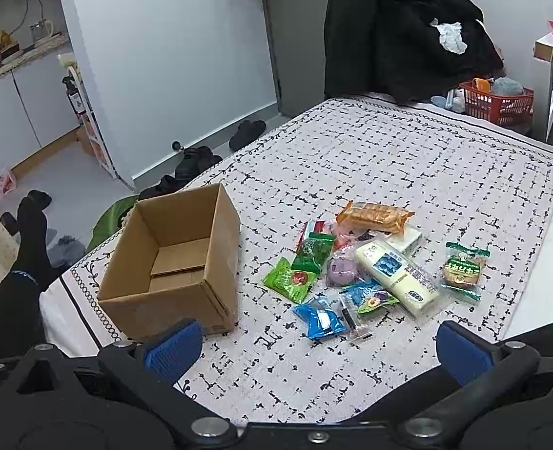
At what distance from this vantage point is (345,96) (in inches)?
35.46

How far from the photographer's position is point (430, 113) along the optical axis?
2.517 ft

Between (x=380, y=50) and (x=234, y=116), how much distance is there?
3.852 feet

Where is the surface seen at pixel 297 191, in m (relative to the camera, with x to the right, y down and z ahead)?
(0.038, -0.060, 0.646)

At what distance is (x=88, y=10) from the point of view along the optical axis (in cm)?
112.0

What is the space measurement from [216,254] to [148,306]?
0.344 feet

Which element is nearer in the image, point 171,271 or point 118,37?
point 171,271

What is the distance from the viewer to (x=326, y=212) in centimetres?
58.7

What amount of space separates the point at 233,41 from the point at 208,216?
4.585 ft

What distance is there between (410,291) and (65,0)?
5.417 ft

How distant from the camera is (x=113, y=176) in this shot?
1794mm

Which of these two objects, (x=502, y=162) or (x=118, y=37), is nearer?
(x=502, y=162)

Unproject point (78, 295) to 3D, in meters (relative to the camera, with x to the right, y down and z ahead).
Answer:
(-0.342, 0.116, 0.549)

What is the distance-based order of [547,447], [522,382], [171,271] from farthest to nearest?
[171,271], [522,382], [547,447]

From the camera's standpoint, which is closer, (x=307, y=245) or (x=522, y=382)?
(x=522, y=382)

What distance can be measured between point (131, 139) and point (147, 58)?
1.199 ft

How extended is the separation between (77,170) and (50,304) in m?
1.72

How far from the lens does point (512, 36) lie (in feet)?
2.82

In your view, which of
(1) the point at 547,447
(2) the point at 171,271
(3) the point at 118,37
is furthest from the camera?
(3) the point at 118,37

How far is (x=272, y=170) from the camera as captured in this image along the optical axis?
0.71m

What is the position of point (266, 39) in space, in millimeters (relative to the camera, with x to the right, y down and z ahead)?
(-75, -973, 1747)

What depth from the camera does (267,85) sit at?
188.9 centimetres

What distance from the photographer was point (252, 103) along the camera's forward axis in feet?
6.19
